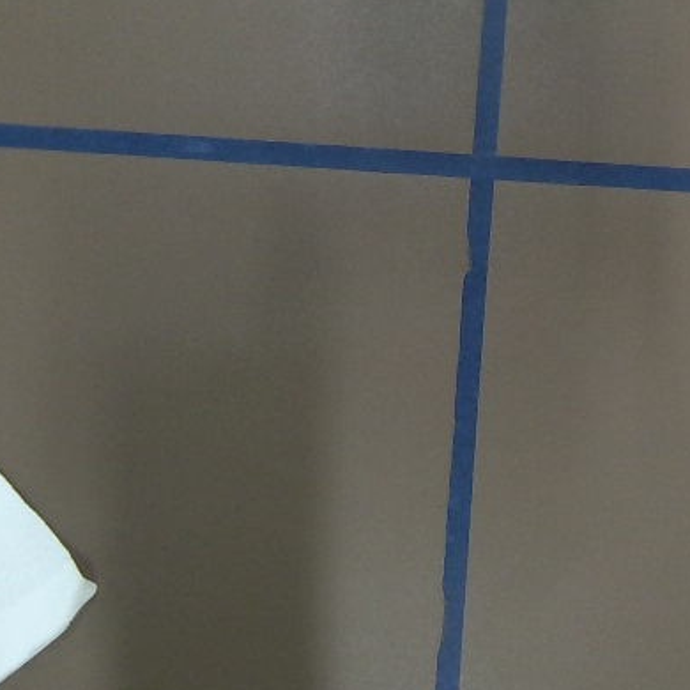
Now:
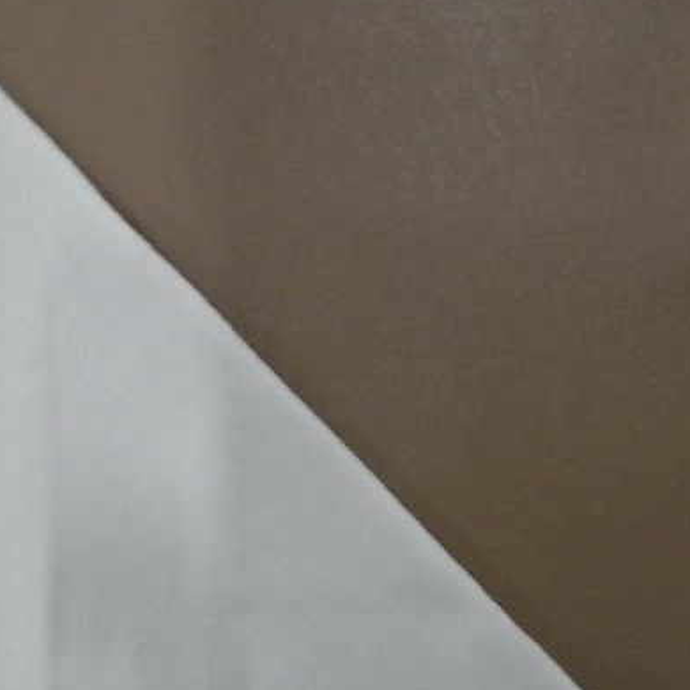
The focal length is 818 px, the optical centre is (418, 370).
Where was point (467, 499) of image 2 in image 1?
[11, 449]
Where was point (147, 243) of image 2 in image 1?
out of view
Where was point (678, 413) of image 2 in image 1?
[104, 415]
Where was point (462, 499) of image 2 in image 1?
[9, 449]
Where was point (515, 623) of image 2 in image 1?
[29, 503]
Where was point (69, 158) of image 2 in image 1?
out of view
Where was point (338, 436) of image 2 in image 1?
out of view
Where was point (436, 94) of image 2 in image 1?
[5, 268]
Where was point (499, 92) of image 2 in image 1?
[33, 269]
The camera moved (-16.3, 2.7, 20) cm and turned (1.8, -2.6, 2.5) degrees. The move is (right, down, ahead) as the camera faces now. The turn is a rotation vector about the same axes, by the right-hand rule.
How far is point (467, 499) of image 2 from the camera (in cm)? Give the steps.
In image 1: (11, 449)
Lens distortion: small
Without the rotation = (11, 449) rotated by (-1.8, 2.6, -2.5) degrees = (59, 490)
Disparity in x = 59 - 467 = -408 px
Pixels from centre = 59 - 418 = -359 px
Depth = (focal length * move right - pixels from centre * move ahead) / disparity = (818 * (-16.3) - (-359) * 20) / (-408) = (-13333.4 - (-7180)) / (-408) = -6153.4 / (-408) = 15.1 cm
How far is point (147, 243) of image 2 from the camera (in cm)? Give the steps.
In image 1: out of view, so can't triangulate
Estimated depth ≈ 15.6 cm
